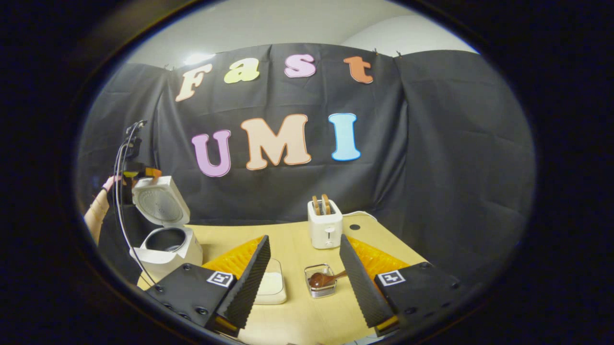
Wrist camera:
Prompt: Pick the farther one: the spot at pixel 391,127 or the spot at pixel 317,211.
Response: The spot at pixel 391,127

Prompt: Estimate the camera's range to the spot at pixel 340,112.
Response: Approx. 32.6 inches

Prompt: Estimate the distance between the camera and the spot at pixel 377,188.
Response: Approx. 34.3 inches

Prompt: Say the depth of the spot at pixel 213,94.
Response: Approx. 25.5 inches

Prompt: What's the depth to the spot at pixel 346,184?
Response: Approx. 33.7 inches

